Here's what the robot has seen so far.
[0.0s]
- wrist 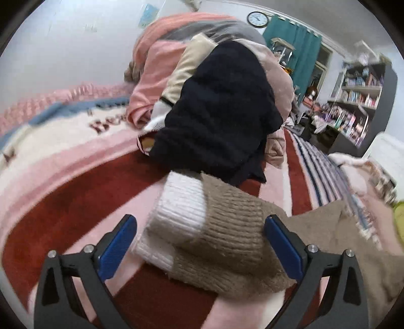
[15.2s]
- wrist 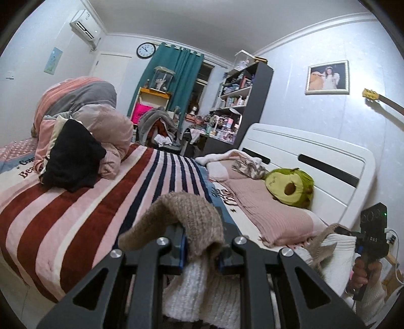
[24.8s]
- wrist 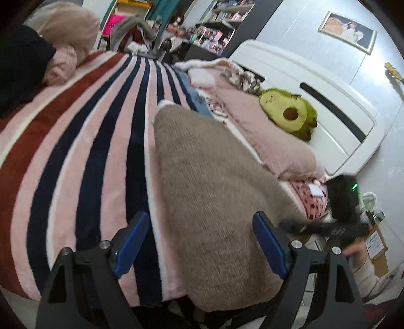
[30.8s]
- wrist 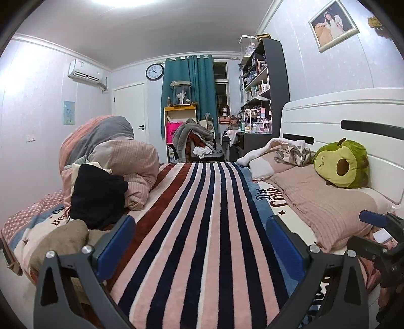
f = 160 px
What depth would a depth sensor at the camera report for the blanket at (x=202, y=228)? ~0.520 m.
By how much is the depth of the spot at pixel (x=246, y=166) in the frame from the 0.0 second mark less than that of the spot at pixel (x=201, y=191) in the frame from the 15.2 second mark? 0.620 m.
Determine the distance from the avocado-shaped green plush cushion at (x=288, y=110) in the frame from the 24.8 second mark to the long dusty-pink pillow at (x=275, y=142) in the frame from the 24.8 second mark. ~0.333 m.
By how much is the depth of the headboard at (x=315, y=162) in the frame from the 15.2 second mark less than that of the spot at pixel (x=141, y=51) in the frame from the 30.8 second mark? 1.434 m.
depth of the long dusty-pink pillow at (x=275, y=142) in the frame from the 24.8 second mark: ~0.477 m.
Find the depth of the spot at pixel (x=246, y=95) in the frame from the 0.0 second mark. ~0.224 m.
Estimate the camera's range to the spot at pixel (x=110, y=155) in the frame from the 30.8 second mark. ~0.660 m.
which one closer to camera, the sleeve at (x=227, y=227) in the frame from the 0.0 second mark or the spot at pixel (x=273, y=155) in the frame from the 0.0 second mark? The sleeve at (x=227, y=227) in the frame from the 0.0 second mark.
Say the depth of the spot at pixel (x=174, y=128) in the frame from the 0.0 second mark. ~0.178 m.
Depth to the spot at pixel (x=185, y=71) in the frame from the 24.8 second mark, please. ~0.993 m.
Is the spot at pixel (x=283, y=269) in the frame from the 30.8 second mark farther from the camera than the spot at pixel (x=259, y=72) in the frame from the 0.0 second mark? Yes.
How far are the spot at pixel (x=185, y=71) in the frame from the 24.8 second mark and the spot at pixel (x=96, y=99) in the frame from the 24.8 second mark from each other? ~0.896 m.
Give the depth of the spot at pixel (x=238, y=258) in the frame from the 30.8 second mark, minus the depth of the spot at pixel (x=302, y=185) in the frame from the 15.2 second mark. -0.391 m.
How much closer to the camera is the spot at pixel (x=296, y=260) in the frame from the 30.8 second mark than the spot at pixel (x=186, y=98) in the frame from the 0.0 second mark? 0.118 m.
